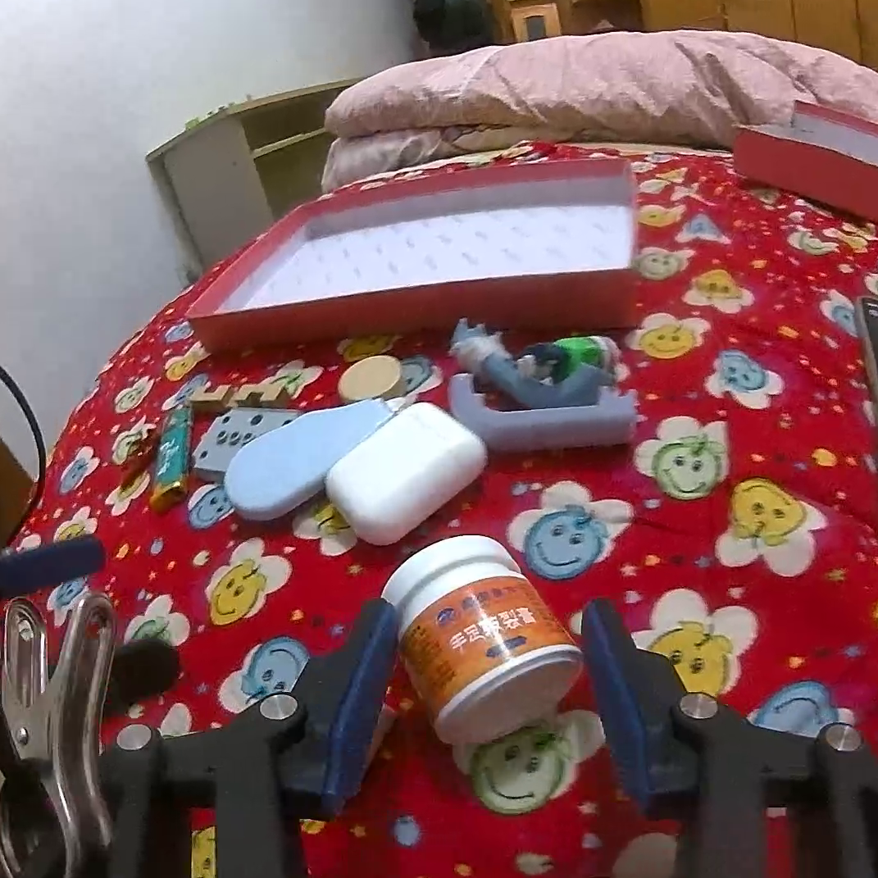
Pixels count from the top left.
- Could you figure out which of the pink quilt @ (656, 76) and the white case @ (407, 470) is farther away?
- The pink quilt.
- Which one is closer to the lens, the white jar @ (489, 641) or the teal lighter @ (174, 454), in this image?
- The white jar.
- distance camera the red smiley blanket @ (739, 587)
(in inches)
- Around 5.4in.
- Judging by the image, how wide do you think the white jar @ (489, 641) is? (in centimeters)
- Around 3.7cm.
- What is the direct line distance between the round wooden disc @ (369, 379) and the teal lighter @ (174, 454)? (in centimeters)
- Around 11.6cm.
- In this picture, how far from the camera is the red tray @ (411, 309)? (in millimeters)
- Around 239mm.
